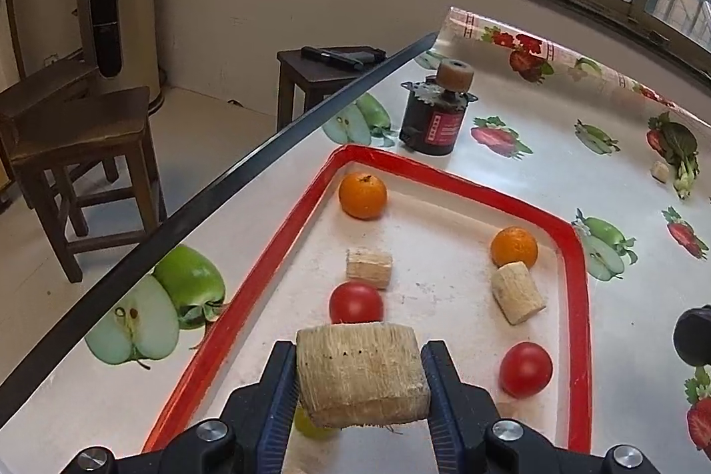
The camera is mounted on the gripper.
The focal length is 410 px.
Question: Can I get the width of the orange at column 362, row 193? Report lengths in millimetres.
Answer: 34

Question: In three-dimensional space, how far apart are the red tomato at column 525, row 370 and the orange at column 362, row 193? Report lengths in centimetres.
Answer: 16.0

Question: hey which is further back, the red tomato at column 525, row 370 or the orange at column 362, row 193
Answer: orange

